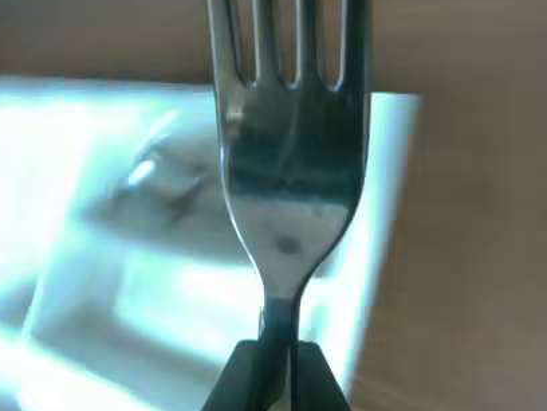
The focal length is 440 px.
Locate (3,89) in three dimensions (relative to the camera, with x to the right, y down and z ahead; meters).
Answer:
(-0.346, -0.149, 0.553)

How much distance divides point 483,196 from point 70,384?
35.7cm

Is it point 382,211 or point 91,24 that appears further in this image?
point 91,24

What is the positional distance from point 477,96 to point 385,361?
0.180 metres

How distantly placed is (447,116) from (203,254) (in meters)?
0.205

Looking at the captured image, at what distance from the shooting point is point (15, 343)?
14.13 inches

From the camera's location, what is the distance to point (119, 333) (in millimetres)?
361

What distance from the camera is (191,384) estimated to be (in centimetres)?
32.0

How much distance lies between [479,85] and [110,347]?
34.3 cm

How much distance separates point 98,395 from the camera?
356mm

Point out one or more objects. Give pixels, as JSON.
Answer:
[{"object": "metal fork", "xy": [286, 164]}]

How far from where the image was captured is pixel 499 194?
261mm

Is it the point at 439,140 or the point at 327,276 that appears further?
the point at 439,140

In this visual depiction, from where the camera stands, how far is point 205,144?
13.43 inches

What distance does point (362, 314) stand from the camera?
0.279 metres

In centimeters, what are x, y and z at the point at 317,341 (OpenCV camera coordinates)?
(2.4, 7.4, 23.8)

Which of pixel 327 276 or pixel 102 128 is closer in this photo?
pixel 327 276

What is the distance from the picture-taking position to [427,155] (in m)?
0.287
